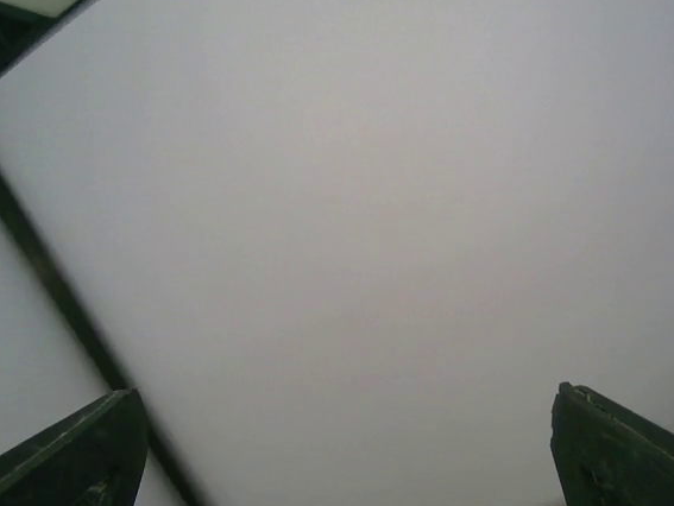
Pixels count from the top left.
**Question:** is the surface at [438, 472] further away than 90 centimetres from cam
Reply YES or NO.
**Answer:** NO

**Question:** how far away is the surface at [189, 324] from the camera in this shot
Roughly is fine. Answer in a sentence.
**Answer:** I'd say 70 centimetres.

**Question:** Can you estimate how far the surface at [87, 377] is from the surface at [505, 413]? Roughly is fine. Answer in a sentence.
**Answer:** My estimate is 63 centimetres.

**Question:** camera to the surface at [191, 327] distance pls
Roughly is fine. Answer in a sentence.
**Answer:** It's 70 centimetres away.

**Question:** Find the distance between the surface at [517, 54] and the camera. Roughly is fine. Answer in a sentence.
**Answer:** It's about 52 centimetres away.

